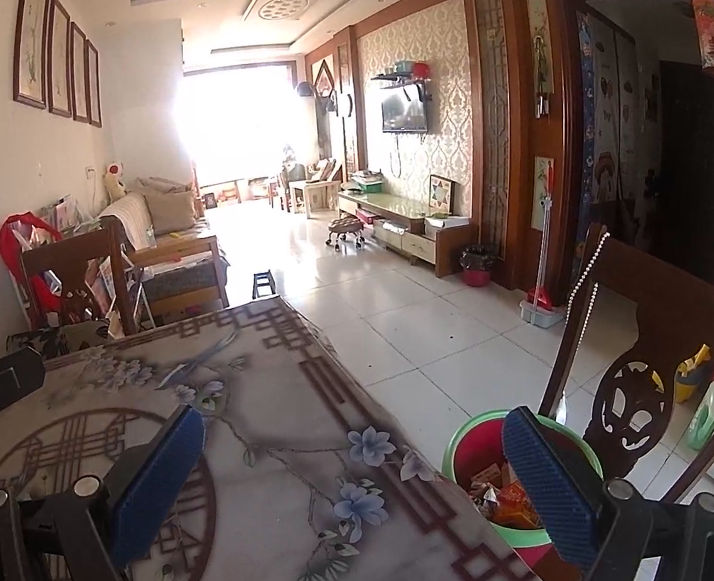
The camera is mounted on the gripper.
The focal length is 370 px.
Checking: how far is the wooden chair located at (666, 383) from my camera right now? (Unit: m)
roughly 0.4 m

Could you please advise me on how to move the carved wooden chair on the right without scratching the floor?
Lift it rather than dragging it.

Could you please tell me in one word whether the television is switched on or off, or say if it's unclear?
Unclear

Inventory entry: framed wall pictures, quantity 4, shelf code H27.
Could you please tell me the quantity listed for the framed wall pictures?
The listed quantity is 4 pictures.

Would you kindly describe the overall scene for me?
This is a bright living and dining area with a pale tiled floor and strong daylight coming from the far end. A table with a floral covering fills the foreground, with carved wooden chairs beside it. Further back there is a sofa on the left, and a wall-mounted television above a low cabinet on the right.

